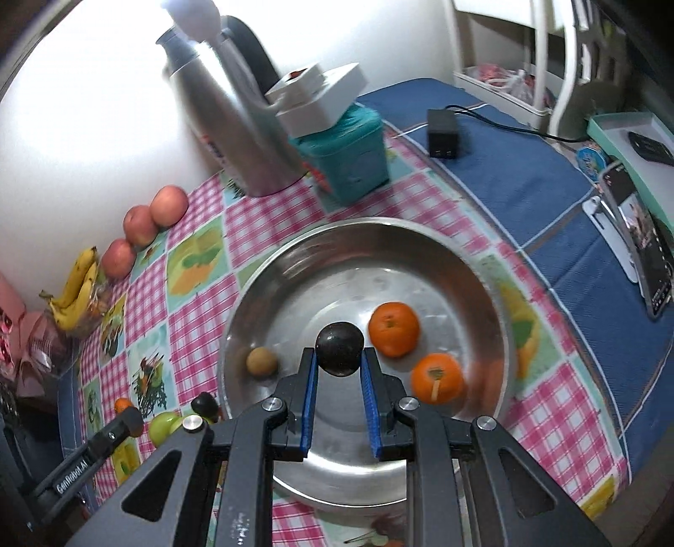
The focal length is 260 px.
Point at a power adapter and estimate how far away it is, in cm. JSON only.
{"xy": [442, 132], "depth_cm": 22.9}
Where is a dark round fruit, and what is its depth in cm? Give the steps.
Pixel: (339, 349)
Endpoints: (339, 322), (339, 377)
Apparent span = 377 - 322 = 55 px
Physical span ≈ 2.6 cm
Depth = focal length × physical span / apparent span = 260 × 2.6 / 55 = 12.3 cm
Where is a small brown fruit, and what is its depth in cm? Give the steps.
Pixel: (261, 361)
Endpoints: (256, 347), (266, 375)
Apparent span = √((266 - 256)² + (375 - 347)²) = 30 px
Physical span ≈ 2.5 cm
Depth = focal length × physical span / apparent span = 260 × 2.5 / 30 = 21.7 cm
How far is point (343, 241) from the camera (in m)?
0.224
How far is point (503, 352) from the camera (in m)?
0.141
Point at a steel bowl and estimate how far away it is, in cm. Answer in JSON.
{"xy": [295, 257], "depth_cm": 23.0}
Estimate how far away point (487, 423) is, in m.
0.063
